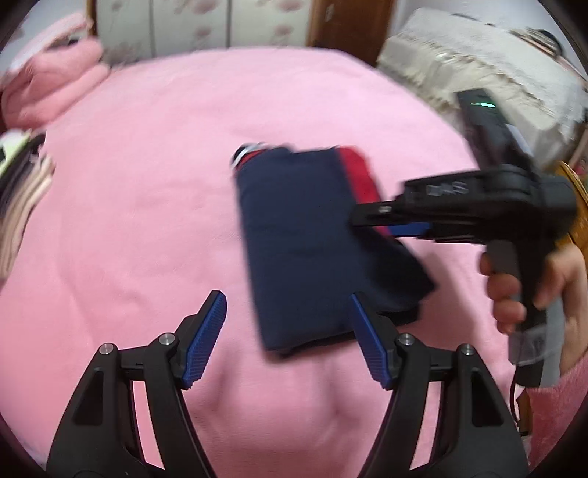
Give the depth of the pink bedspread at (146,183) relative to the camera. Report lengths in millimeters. Approximately 243mm.
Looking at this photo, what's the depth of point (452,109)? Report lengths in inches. Depth: 40.9in.
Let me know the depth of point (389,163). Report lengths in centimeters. Looks like 32.0cm.
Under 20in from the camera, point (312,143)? Yes
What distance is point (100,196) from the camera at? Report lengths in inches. 8.9in.
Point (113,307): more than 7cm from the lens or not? Yes
